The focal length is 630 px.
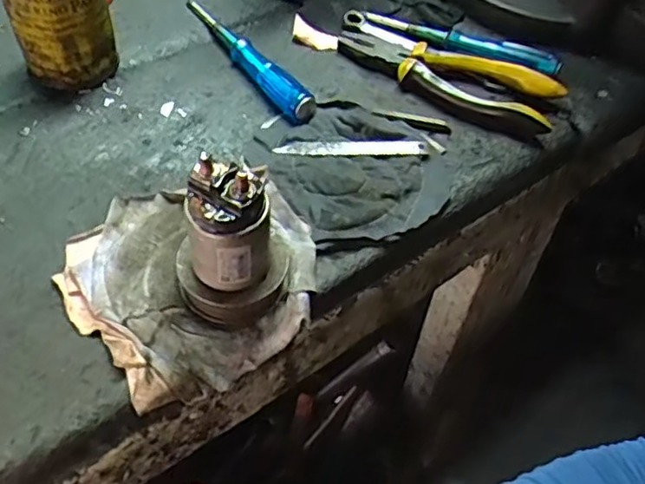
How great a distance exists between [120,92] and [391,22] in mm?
266

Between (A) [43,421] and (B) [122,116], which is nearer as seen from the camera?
(A) [43,421]

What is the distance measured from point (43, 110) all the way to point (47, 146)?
39mm

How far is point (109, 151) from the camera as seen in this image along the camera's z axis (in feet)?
1.651

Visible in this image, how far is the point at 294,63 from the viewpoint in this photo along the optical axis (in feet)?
1.934

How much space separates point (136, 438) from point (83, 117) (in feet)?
0.890

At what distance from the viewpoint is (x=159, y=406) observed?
39.0 centimetres

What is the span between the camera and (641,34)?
55.3 cm

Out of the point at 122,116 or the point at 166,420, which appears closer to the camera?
the point at 166,420

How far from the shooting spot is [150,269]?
43.4 cm

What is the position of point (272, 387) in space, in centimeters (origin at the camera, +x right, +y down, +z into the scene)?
(-3.7, 10.7, 46.3)

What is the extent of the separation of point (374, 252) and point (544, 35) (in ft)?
1.000

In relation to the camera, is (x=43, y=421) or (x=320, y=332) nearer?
(x=43, y=421)

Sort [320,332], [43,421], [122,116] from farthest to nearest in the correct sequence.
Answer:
[122,116], [320,332], [43,421]

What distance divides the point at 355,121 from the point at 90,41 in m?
0.226

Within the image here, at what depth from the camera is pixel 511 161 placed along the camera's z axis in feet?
1.691

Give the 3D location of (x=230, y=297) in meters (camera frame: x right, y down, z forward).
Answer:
(-0.058, 0.035, 0.397)

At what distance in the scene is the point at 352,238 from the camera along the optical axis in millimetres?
452

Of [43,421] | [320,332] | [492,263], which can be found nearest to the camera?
[43,421]

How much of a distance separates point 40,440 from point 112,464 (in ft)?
0.162

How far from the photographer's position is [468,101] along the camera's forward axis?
538mm

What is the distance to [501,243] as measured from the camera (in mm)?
578

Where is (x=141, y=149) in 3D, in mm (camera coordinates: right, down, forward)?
(-146, -75, 509)
